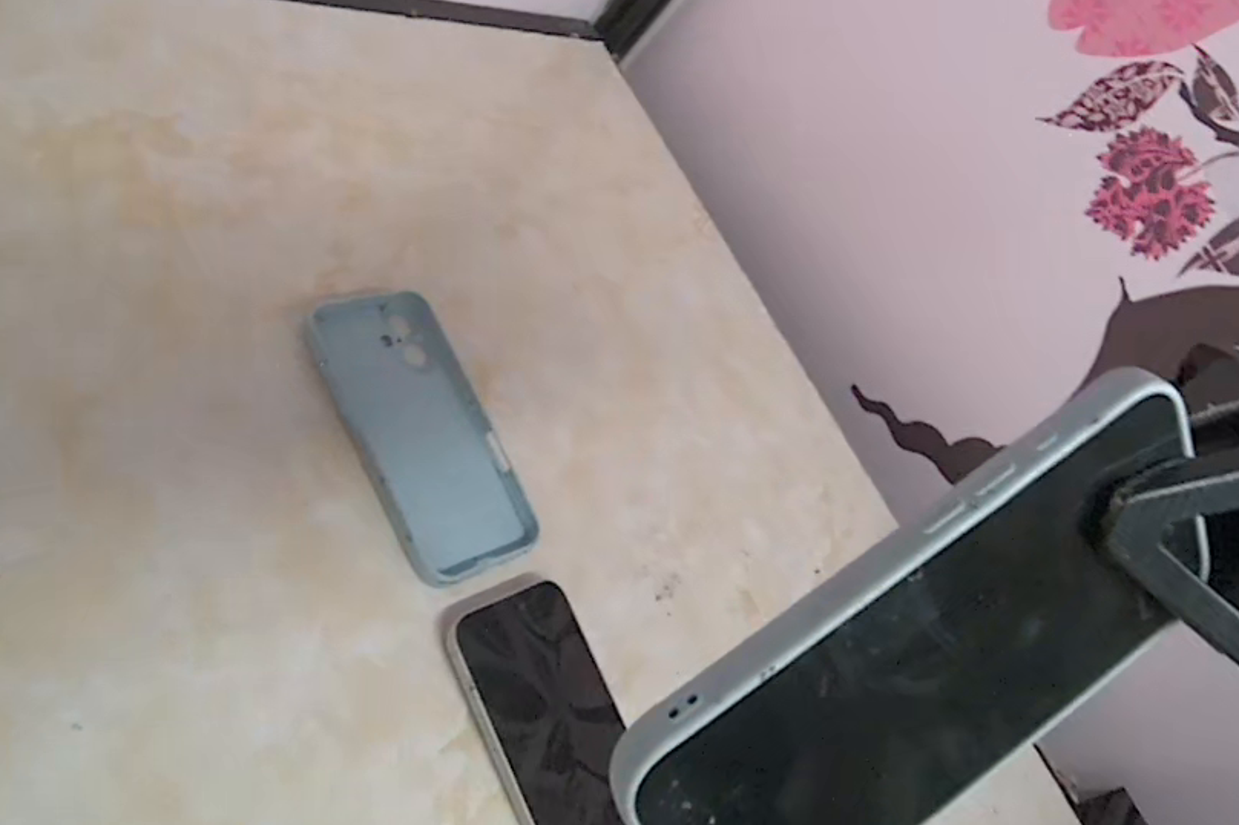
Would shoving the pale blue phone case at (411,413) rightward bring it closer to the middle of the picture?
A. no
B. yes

B. yes

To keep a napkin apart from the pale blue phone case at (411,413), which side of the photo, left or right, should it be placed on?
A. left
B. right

B. right

